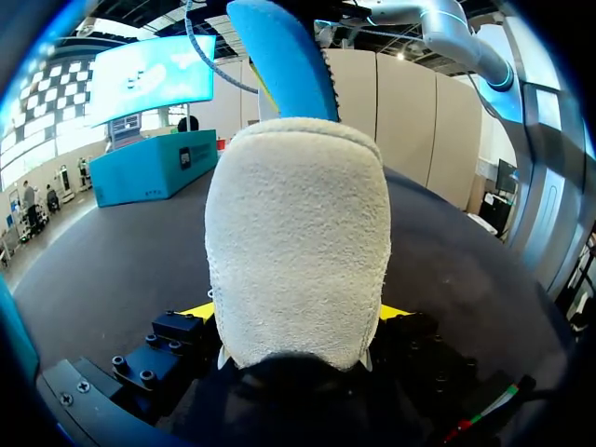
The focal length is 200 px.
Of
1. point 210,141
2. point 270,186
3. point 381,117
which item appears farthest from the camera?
point 381,117

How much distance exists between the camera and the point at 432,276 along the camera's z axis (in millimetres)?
163

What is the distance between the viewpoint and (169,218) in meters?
0.278

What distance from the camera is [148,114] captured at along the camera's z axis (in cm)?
206.9

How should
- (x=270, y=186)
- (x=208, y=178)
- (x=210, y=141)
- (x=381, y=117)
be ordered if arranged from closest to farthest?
(x=270, y=186) < (x=208, y=178) < (x=210, y=141) < (x=381, y=117)

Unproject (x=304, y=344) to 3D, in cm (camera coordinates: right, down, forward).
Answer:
(0.3, 3.7, 5.6)

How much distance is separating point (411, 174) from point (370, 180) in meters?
2.542

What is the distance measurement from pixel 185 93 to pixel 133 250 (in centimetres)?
149.4

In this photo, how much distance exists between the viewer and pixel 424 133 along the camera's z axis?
179.1cm

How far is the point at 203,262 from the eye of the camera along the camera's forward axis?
0.187 m

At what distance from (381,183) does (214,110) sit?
8.959 feet

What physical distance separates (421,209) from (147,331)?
0.426 metres

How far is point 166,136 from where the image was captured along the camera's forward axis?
318 millimetres

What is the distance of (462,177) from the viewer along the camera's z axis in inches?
75.68

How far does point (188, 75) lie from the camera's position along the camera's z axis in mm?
991

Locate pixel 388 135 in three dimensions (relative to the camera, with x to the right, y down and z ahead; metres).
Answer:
(1.058, -1.060, 1.901)

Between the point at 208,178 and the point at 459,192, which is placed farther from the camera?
the point at 459,192

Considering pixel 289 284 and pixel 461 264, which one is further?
pixel 461 264

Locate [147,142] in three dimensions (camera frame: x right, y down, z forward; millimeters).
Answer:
(-309, -177, 294)

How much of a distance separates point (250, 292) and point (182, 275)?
0.151 metres

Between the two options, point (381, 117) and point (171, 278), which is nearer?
point (171, 278)

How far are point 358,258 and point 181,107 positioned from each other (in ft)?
10.999

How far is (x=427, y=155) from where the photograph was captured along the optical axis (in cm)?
191.4
